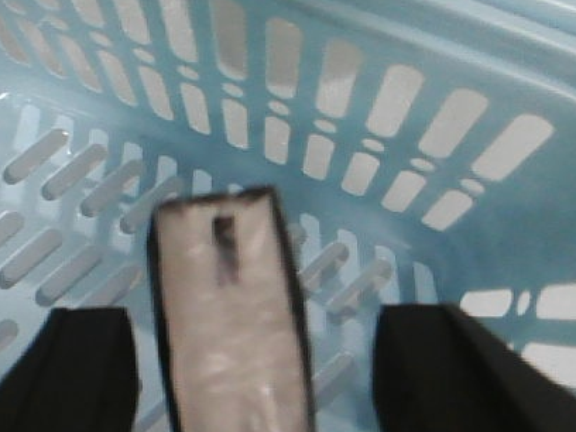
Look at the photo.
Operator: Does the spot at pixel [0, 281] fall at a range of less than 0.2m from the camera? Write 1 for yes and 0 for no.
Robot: 0
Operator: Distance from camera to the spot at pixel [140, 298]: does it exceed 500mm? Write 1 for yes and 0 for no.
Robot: 0
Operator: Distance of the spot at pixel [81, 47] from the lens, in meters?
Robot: I'd estimate 0.282m.
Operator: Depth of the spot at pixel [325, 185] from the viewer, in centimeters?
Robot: 32.3cm, roughly.
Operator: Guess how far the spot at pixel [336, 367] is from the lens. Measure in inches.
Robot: 12.9in from the camera.
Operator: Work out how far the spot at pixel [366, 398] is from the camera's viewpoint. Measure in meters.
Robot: Roughly 0.326m.
